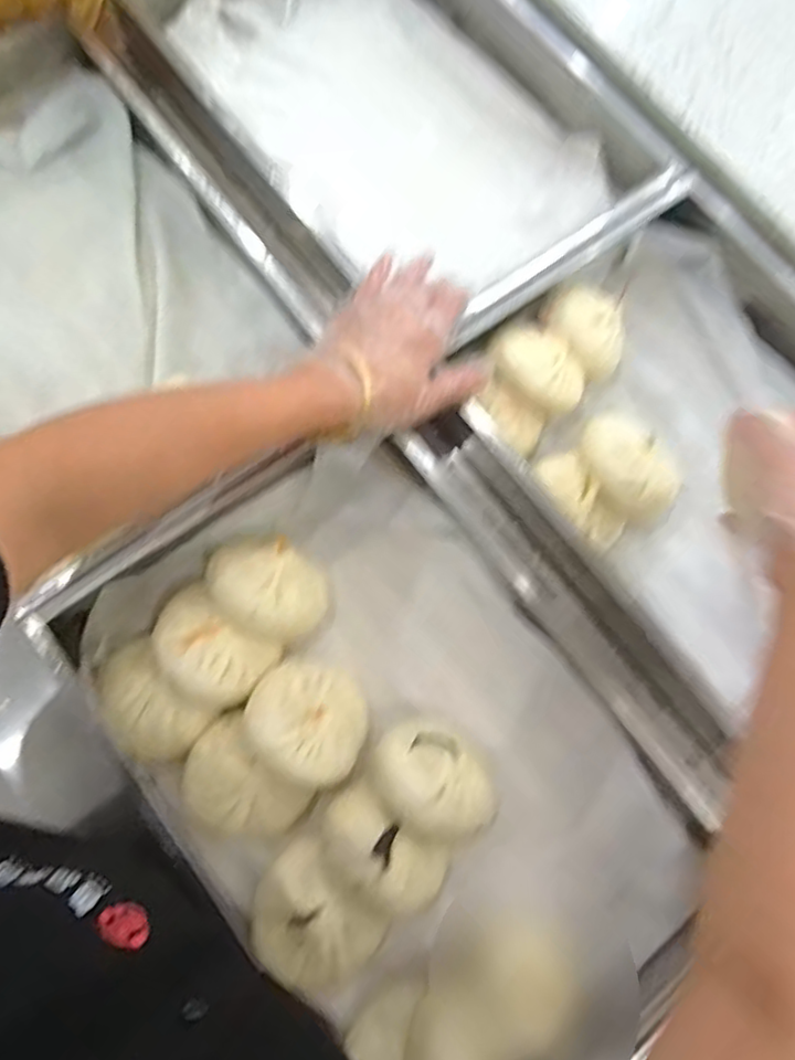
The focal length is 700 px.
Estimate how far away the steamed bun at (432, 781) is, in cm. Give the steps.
Opposite edges: (432, 720), (432, 841)
Actual span ≈ 8.6 cm
Span in the image = 841 − 720 = 121 px
Depth = focal length × actual span ÷ span in the image = 700 × 8.6 ÷ 121 = 49.8 cm
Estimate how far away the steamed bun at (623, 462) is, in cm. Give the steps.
Opposite edges: (586, 424), (670, 507)
Actual span ≈ 9.6 cm
Span in the image = √((670 − 586)² + (507 − 424)²) = 118 px
Depth = focal length × actual span ÷ span in the image = 700 × 9.6 ÷ 118 = 56.9 cm
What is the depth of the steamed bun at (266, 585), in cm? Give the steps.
Opposite edges: (206, 591), (330, 591)
Actual span ≈ 9.3 cm
Span in the image = 330 − 206 = 124 px
Depth = focal length × actual span ÷ span in the image = 700 × 9.3 ÷ 124 = 52.5 cm
